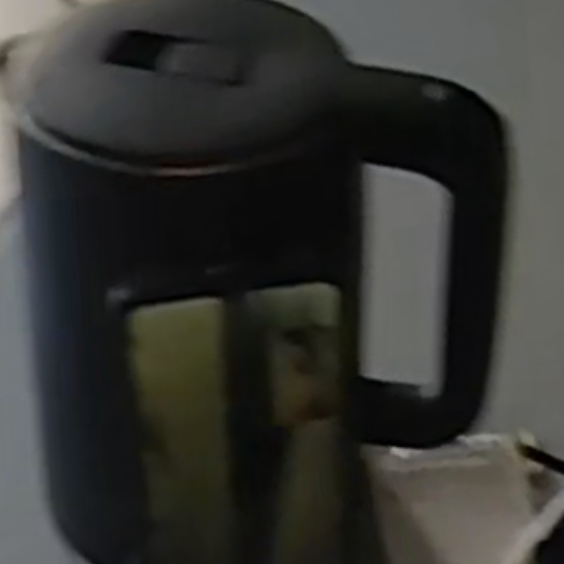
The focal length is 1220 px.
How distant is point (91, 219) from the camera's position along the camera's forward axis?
43.7cm

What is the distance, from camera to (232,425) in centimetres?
43.3

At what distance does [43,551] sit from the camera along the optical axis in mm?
535

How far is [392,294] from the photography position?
0.484 m

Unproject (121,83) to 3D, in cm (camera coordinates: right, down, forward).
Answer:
(-5.5, -6.8, 41.8)

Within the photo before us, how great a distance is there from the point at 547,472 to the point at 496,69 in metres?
0.329

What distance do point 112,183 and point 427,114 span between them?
0.365 ft

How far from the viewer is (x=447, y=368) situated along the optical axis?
493 mm

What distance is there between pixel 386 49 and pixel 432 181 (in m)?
0.404

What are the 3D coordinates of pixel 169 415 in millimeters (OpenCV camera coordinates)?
(-38, 45, 423)

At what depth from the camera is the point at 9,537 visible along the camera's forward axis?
54.1 cm

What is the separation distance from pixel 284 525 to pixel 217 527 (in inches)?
1.03

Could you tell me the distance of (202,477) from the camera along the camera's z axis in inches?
17.23

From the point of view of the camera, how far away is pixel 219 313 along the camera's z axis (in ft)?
1.345

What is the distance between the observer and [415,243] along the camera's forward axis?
460mm

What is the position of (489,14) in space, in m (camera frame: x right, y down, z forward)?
(0.136, -0.176, 0.788)

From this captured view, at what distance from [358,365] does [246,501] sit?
0.088 metres
